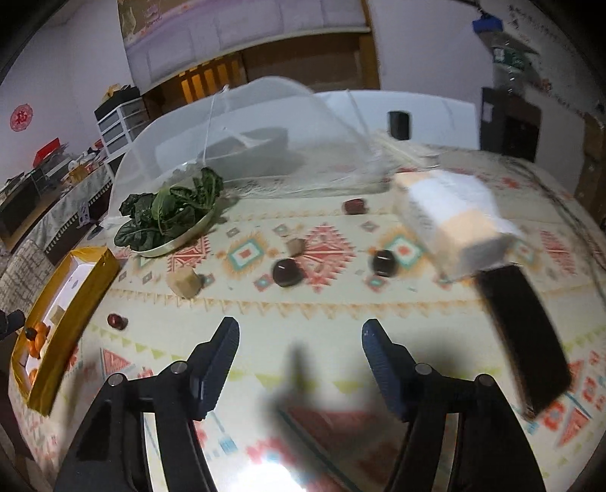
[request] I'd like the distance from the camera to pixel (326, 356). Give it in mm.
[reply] Pixel (326, 356) sits about 171 mm away.
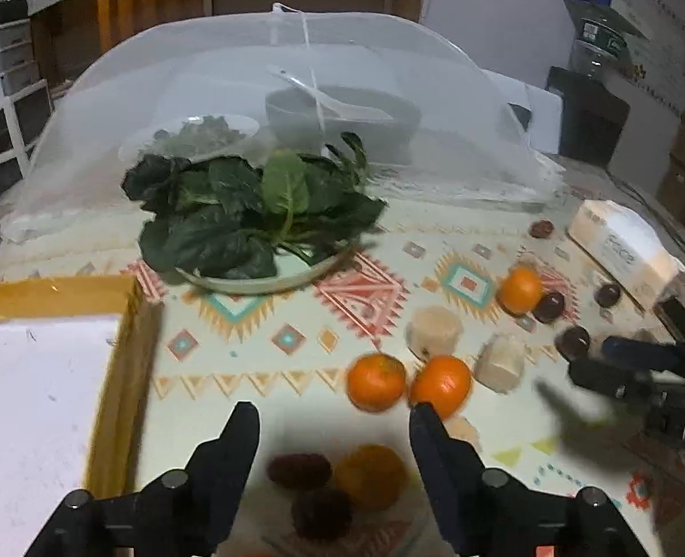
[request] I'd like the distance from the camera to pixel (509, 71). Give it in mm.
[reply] Pixel (509, 71) sits about 1217 mm away.
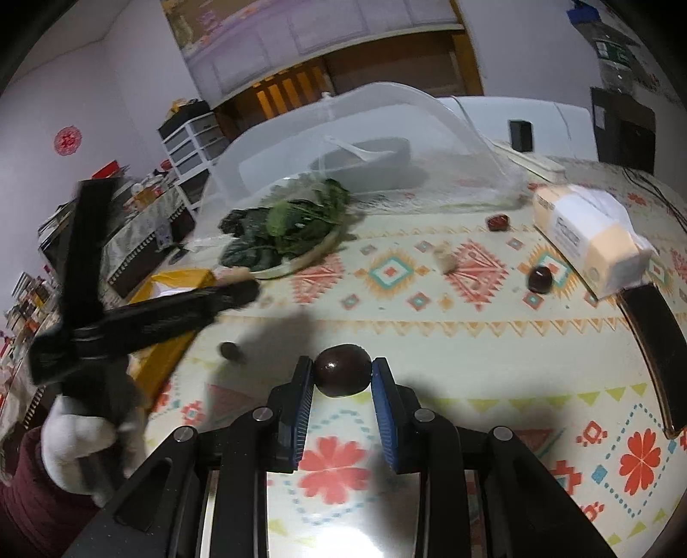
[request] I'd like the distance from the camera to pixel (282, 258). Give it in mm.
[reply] Pixel (282, 258) sits about 355 mm away.
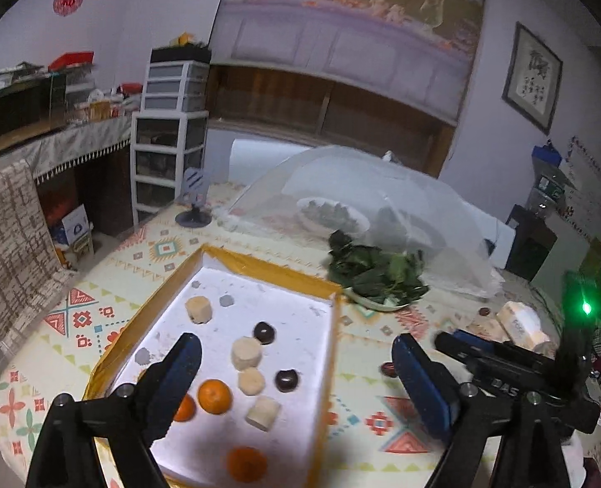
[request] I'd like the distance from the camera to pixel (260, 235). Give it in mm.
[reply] Pixel (260, 235) sits about 525 mm away.
